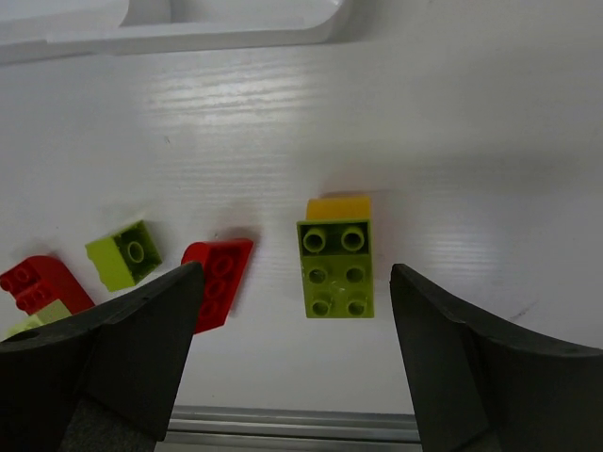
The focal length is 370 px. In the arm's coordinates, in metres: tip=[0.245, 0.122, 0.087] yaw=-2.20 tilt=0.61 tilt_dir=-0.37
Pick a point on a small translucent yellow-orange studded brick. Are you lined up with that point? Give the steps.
Small translucent yellow-orange studded brick: pixel (354, 207)
Where the gripper would land, going straight down: (300, 260)
Offset right in the image ≈ 0.021 m
Offset up in the image ≈ 0.018 m
Image right, in the arm's axes = (cos(yaw), sin(yaw)) = (cos(-2.20), sin(-2.20)) = (-0.589, -0.808)
Image up, in the arm's axes = (-sin(yaw), cos(yaw)) = (0.808, -0.589)
Move = offset right × image right + offset up × image up = 0.021 × (-0.589, -0.808) + 0.018 × (0.808, -0.589) = (0.002, -0.028) m
New position = tip + move = (0.245, 0.122) + (0.002, -0.028) = (0.247, 0.094) m
Length of the move = √(0.002² + (-0.028)²) = 0.028 m
Lined up (within 0.02 m)? 0.028 ≥ 0.02, so no
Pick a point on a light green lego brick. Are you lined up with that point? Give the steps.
Light green lego brick: pixel (124, 256)
Where the gripper would land, going straight down: (300, 260)
Offset right in the image ≈ -0.112 m
Offset up in the image ≈ -0.018 m
Image right, in the arm's axes = (cos(yaw), sin(yaw)) = (cos(-2.20), sin(-2.20)) = (-0.589, -0.808)
Image up, in the arm's axes = (-sin(yaw), cos(yaw)) = (0.808, -0.589)
Move = offset right × image right + offset up × image up = -0.112 × (-0.589, -0.808) + (-0.018) × (0.808, -0.589) = (0.051, 0.101) m
New position = tip + move = (0.245, 0.122) + (0.051, 0.101) = (0.296, 0.223) m
Length of the move = √(0.051² + 0.101²) = 0.113 m
Lined up (within 0.02 m)? 0.113 ≥ 0.02, so no
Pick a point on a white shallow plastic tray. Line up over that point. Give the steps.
White shallow plastic tray: pixel (39, 28)
Where the gripper would land, going straight down: (300, 260)
Offset right in the image ≈ -0.154 m
Offset up in the image ≈ 0.106 m
Image right, in the arm's axes = (cos(yaw), sin(yaw)) = (cos(-2.20), sin(-2.20)) = (-0.589, -0.808)
Image up, in the arm's axes = (-sin(yaw), cos(yaw)) = (0.808, -0.589)
Move = offset right × image right + offset up × image up = -0.154 × (-0.589, -0.808) + 0.106 × (0.808, -0.589) = (0.176, 0.062) m
New position = tip + move = (0.245, 0.122) + (0.176, 0.062) = (0.421, 0.184) m
Length of the move = √(0.176² + 0.062²) = 0.187 m
Already lined up (within 0.02 m)? 0.187 ≥ 0.02, so no
